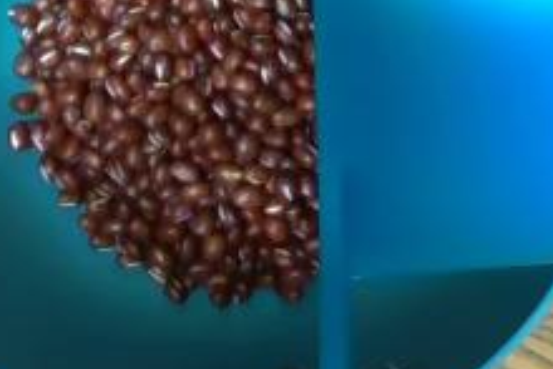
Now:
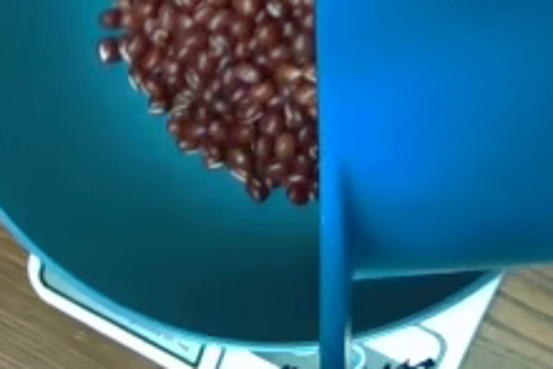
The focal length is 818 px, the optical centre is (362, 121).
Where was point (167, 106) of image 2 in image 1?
[81, 200]
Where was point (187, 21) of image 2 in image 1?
[117, 113]
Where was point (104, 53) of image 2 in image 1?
[15, 140]
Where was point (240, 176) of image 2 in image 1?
[158, 277]
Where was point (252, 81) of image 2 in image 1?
[187, 180]
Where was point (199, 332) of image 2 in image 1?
out of view
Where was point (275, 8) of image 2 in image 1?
[220, 109]
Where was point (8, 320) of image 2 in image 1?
out of view
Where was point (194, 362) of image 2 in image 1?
out of view
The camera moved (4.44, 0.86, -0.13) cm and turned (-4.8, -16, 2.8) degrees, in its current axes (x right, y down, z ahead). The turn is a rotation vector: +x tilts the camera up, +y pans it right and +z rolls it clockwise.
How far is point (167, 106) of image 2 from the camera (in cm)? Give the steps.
Same point in image 1: (81, 200)
Lens distortion: small
With the camera's turn undone = (81, 200) rotated by (4.8, 16, -2.8) degrees = (323, 136)
Disparity in x = 323 - 167 = 156 px
Pixels from centre = 323 - 362 = -39 px
Depth = (focal length · move right - pixels from centre · move ahead) / disparity = (818 · 4.44 - (-39) · (-0.13)) / 156 = (3631.92 - 5.07) / 156 = 3626.85 / 156 = 23.2 cm
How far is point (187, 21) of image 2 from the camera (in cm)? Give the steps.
Same point in image 1: (117, 113)
Lens distortion: small
With the camera's turn undone = (117, 113) rotated by (4.8, 16, -2.8) degrees = (350, 52)
Disparity in x = 350 - 187 = 163 px
Pixels from centre = 350 - 362 = -12 px
Depth = (focal length · move right - pixels from centre · move ahead) / disparity = (818 · 4.44 - (-12) · (-0.13)) / 163 = (3631.92 - 1.56) / 163 = 3630.36 / 163 = 22.3 cm
